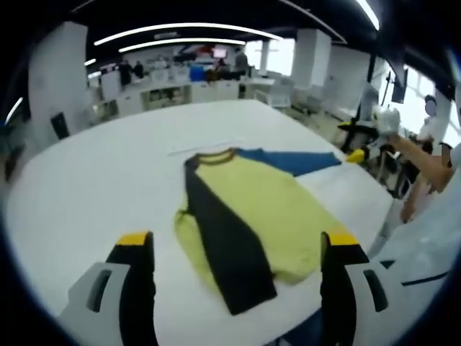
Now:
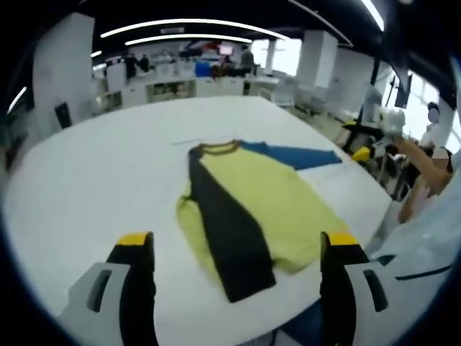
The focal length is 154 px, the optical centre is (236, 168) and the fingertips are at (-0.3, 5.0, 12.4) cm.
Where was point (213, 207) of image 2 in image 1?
[210, 220]
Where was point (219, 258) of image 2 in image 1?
[218, 271]
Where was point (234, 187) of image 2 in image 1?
[231, 198]
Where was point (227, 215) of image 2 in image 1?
[225, 228]
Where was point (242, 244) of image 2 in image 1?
[241, 257]
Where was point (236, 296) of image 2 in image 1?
[237, 309]
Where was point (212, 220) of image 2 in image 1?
[210, 232]
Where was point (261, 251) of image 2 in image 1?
[260, 264]
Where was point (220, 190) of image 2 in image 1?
[217, 202]
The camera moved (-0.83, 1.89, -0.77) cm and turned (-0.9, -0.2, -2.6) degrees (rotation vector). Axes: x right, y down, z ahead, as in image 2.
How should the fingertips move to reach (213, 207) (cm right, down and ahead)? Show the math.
Match in image 1: (210, 220)
Lens distortion: small
With the camera's turn undone = (210, 220) rotated by (0.9, 0.2, 2.6) degrees = (208, 216)
Shift in y = 216 − 207 = 9 px, too small to triangulate
Estimated depth ≈ 30.9 cm
Right of the camera ≈ -4.7 cm
Down from the camera ≈ 8.0 cm
Offset = (right, down, depth) − fingertips = (-4.7, 8.0, 30.9) − (-0.3, 5.0, 12.4) = (-4.4, 3.0, 18.5) cm
Between the fingers? no
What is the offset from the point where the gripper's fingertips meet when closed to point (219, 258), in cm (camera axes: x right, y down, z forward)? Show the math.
Match in image 1: (218, 271)
Lens distortion: too large to triangulate
Estimated depth ≈ 21.8 cm
Right of the camera ≈ -2.7 cm
Down from the camera ≈ 14.6 cm
Offset = (right, down, depth) − fingertips = (-2.7, 14.6, 21.8) − (-0.3, 5.0, 12.4) = (-2.4, 9.6, 9.4) cm
Between the fingers? no
